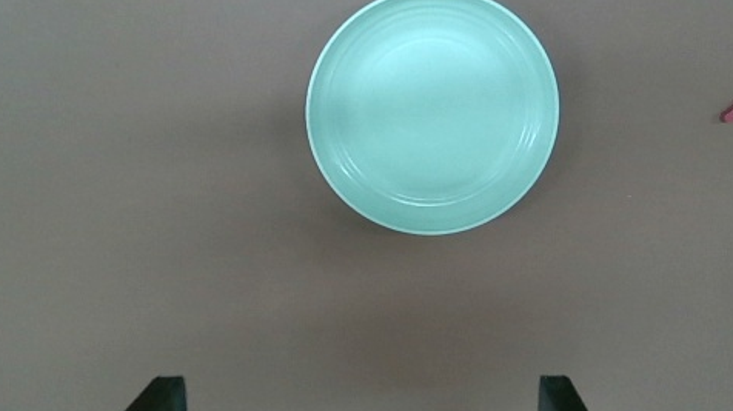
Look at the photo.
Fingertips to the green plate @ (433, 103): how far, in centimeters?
around 34.1 cm
